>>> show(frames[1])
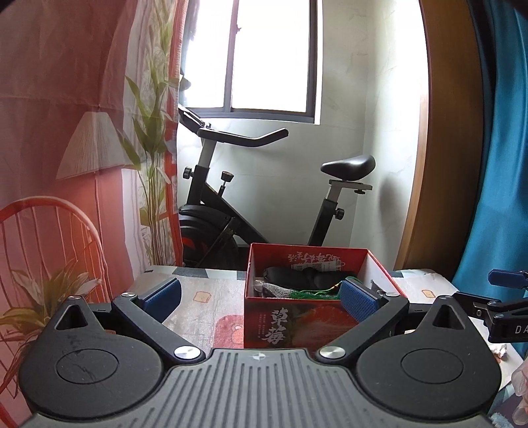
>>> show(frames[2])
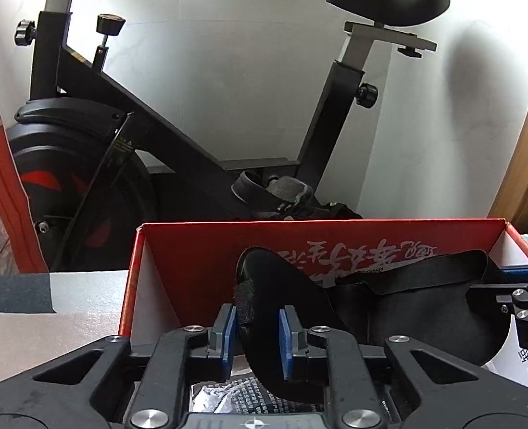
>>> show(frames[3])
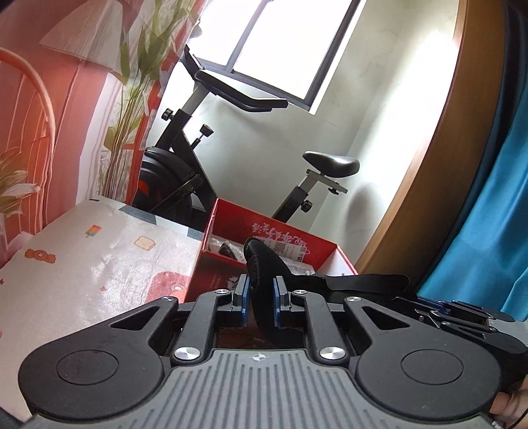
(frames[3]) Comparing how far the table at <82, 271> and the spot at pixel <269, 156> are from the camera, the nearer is the table at <82, 271>.
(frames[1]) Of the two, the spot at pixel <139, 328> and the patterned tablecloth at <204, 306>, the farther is the patterned tablecloth at <204, 306>.
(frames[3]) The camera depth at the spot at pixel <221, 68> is 116.2 cm.
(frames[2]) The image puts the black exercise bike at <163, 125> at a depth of 67.8 cm.
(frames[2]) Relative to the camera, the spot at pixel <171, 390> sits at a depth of 6.6 cm.
